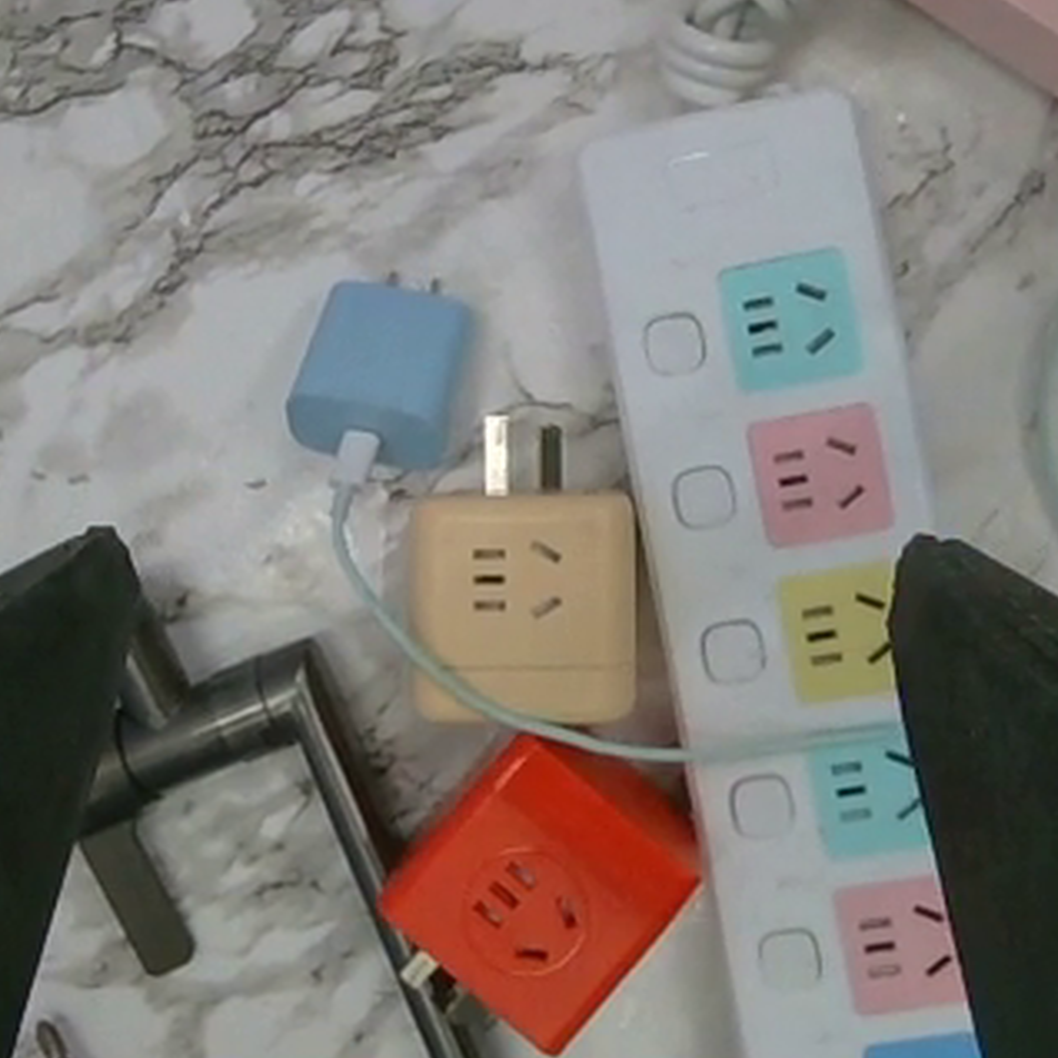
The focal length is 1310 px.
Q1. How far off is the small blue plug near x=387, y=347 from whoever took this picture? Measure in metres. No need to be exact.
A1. approx. 0.35 m

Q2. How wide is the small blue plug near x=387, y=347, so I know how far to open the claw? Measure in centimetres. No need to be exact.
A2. approx. 4 cm

